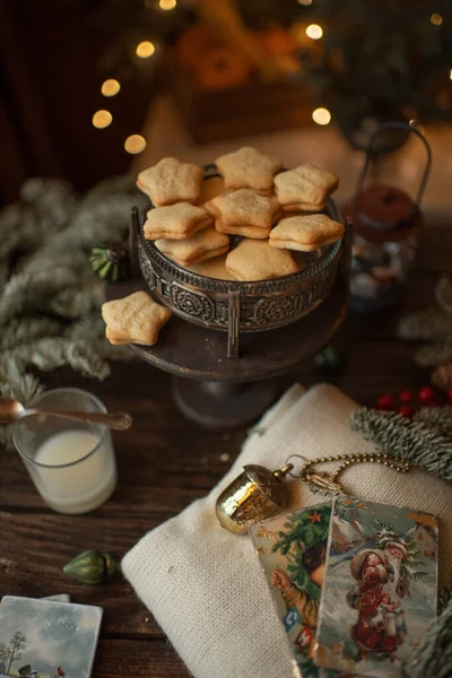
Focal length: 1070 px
1. Looking at this photo, what's the depth of the metal cake stand? Use millimeters.
955
2. how far between the metal cake stand seen at (245, 372) and the card with snowy scene seen at (377, 588)
Use millimeters.
218
3. How far are the pile of cookies seen at (226, 226) and the beaded chain seen at (346, 461) from each other? Use millimeters.
239
4. The length of the pile of cookies seen at (226, 226) is what? Use millimeters.
236
5. Would you say the card with snowy scene seen at (377, 588) is wider than 40 mm? (yes/no)
Yes
